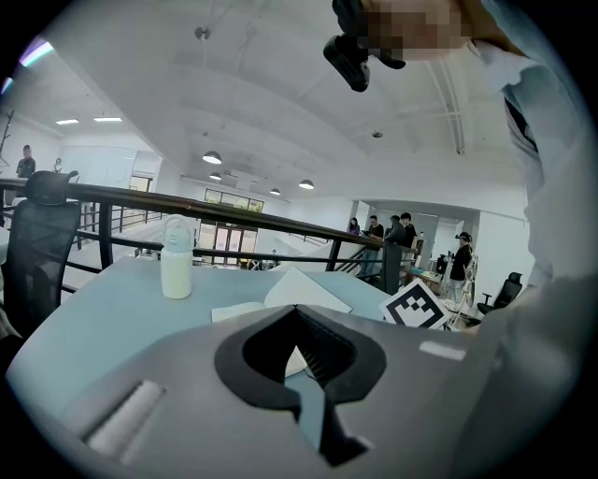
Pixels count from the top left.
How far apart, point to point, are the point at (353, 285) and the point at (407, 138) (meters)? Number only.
4.100
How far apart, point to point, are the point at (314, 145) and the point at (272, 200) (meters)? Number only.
3.280
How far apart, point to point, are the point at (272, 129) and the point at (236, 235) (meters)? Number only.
4.919
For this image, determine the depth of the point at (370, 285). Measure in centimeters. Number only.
75.1
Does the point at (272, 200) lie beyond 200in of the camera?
yes
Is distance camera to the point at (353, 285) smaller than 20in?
no
